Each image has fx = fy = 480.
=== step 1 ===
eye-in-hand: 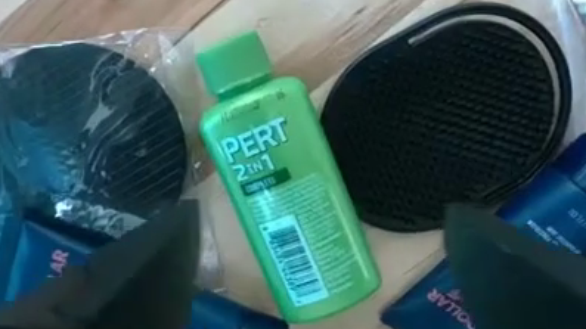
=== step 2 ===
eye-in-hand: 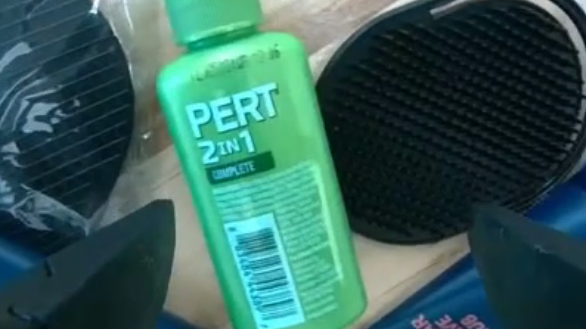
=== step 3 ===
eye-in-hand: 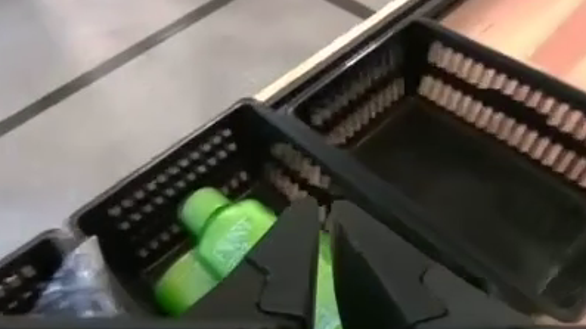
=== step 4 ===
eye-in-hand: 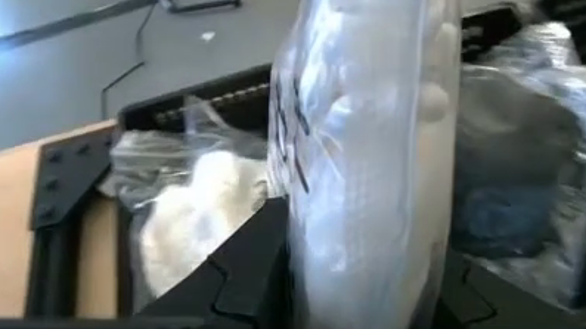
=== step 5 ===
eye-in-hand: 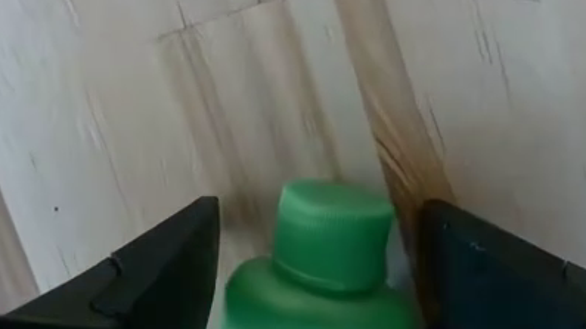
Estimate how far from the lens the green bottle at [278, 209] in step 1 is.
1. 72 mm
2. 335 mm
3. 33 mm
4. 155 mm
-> 4
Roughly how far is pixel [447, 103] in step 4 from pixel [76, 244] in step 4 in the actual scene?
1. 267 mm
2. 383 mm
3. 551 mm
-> 1
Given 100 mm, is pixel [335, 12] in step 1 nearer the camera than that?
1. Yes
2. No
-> 2
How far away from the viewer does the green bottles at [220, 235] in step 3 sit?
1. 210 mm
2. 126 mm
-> 1
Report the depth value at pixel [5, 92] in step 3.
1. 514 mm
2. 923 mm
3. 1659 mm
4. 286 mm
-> 3
